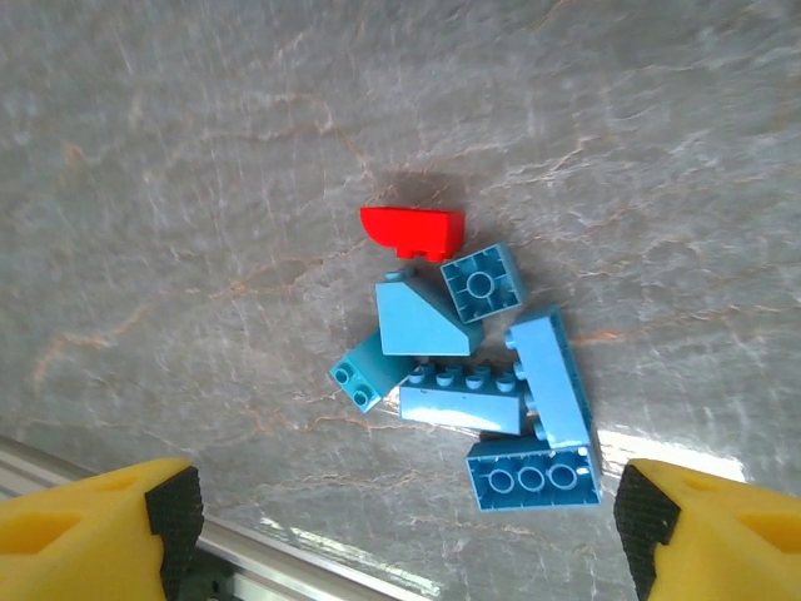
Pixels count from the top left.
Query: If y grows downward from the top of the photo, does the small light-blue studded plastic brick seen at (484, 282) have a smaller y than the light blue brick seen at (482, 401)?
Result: yes
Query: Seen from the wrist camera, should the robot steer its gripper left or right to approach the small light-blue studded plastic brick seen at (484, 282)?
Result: right
